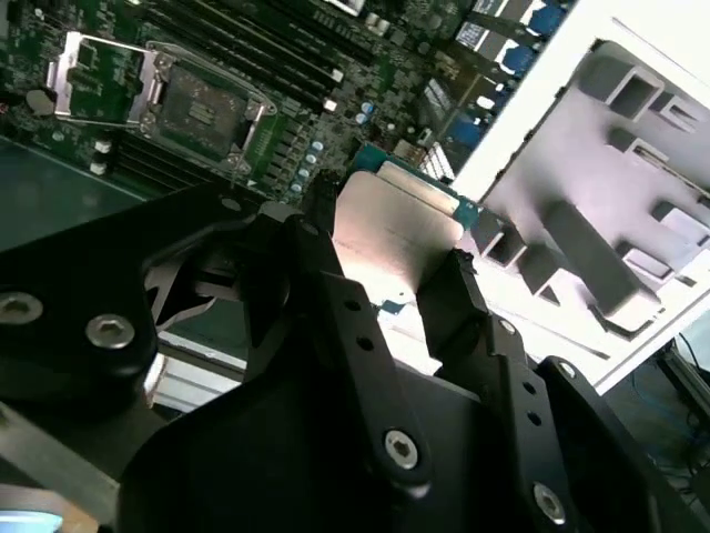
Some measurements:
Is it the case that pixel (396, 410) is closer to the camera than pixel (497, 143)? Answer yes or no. yes
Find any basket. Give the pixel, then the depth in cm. No basket in view, so I can't say.
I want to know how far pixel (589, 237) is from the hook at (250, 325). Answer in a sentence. No hook in view, so I can't say.
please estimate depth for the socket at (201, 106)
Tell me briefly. Close to 34.0 centimetres.
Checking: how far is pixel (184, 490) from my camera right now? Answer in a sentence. Pixel (184, 490) sits about 5.1 centimetres away.
